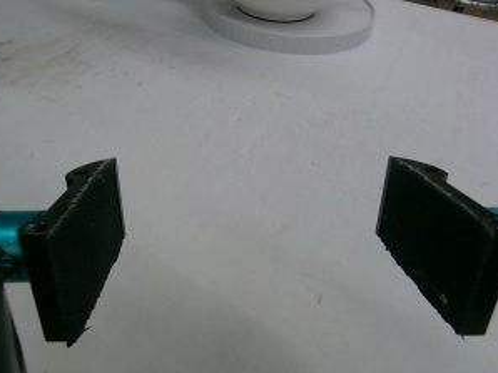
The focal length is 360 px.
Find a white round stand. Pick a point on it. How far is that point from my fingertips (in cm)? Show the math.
Where the fingertips would meet: at (250, 221), depth ≈ 11.2 cm
White round stand: at (336, 29), depth ≈ 31.7 cm
Forward = object depth - fingertip depth = 31.7 - 11.2 = 20.5 cm
Right of the fingertips ≈ 9.2 cm
Down from the fingertips ≈ -15.6 cm
Straight-line distance = sqrt(forward^2 + right^2 + down^2) = sqrt(20.5^2 + 9.2^2 + (-15.6)^2) = 27.4 cm
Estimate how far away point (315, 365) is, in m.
0.134
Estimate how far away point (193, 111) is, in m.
0.242
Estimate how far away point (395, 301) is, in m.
0.153
